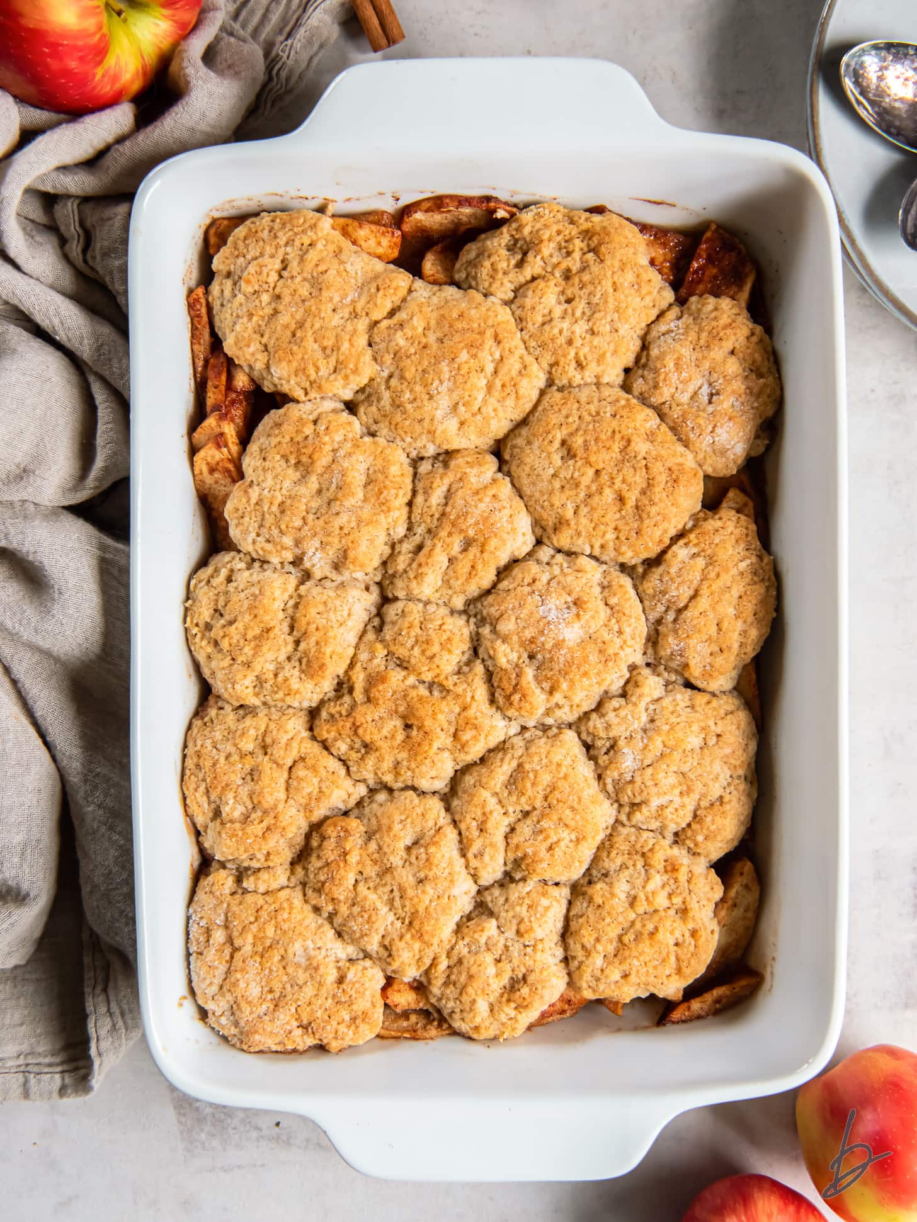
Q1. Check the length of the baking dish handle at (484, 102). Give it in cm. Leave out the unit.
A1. 12.2

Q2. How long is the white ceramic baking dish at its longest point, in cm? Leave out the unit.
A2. 37.2

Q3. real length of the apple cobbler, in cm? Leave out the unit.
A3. 28.5

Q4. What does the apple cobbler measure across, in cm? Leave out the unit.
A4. 19.7

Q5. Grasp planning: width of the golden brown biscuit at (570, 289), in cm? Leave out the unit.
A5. 6.5

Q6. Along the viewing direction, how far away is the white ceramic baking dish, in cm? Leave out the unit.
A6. 41.8

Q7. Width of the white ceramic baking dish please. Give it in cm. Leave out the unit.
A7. 23.7

